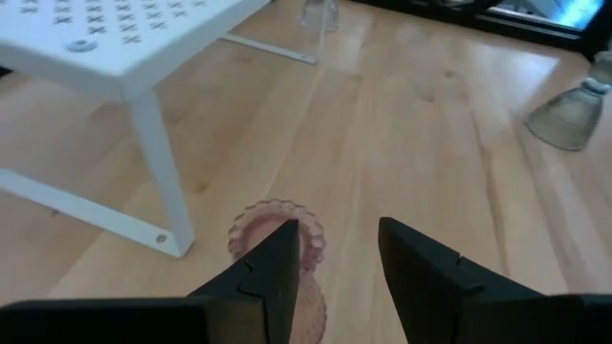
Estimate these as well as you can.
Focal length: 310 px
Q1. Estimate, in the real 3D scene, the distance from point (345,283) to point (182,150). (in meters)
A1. Roughly 0.176 m.

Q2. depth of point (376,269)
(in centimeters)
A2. Roughly 21.6 cm.

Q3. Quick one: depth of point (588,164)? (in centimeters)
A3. Roughly 33.4 cm.

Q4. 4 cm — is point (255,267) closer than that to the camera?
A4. No.

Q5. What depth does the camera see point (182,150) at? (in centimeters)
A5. Roughly 27.0 cm.

